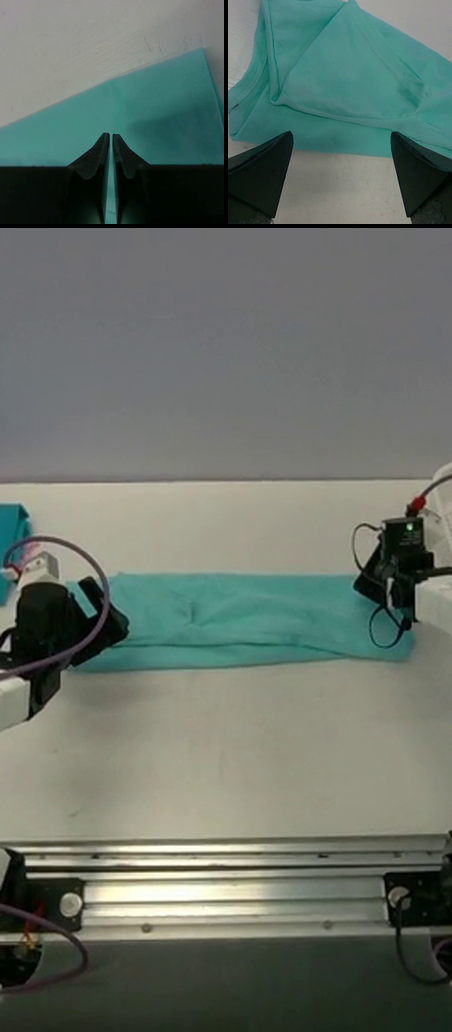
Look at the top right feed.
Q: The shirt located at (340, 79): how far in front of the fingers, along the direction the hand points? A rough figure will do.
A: approx. 0.10 m
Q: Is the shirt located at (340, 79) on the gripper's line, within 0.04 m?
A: yes
